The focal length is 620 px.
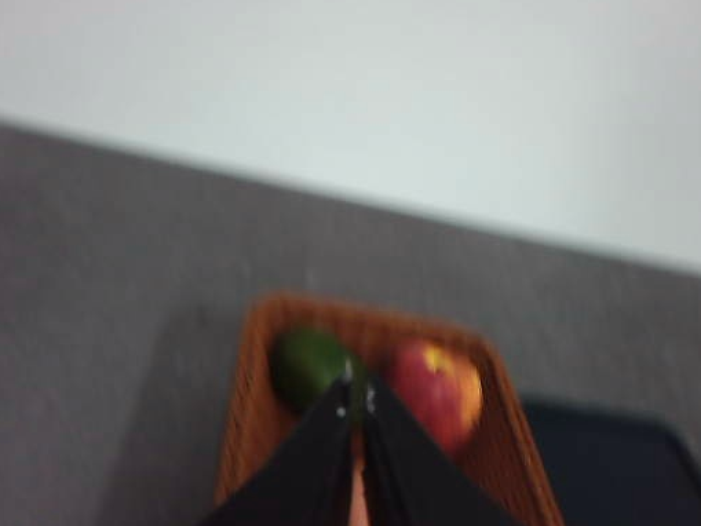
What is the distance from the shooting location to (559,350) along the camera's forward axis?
634 mm

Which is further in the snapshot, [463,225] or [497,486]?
[463,225]

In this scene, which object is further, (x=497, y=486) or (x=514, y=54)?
(x=514, y=54)

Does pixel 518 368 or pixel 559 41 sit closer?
pixel 518 368

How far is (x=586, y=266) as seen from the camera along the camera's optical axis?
81.3 cm

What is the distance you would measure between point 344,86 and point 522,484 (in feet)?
1.560

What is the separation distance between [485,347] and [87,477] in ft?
0.947

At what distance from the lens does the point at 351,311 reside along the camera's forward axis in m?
0.480

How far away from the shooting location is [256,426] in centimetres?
38.4

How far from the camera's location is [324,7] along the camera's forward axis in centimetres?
65.7

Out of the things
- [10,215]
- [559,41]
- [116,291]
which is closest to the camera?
[116,291]

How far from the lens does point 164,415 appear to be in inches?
17.30

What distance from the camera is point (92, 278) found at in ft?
1.752

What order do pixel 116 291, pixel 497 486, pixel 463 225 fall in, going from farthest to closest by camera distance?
pixel 463 225 → pixel 116 291 → pixel 497 486

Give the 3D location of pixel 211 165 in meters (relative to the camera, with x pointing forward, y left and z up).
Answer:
(0.760, 0.169, 0.118)

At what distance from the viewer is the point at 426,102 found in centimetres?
72.3

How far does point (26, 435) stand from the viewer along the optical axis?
39.9 cm

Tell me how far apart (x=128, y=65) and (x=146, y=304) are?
0.305 meters

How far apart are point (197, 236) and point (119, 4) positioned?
0.256 meters

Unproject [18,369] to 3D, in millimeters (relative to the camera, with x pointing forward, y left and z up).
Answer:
(438, 227, -73)

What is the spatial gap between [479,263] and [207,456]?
16.61 inches

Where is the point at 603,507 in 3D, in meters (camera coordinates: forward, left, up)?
(0.469, -0.188, -0.181)

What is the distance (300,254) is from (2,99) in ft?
1.241
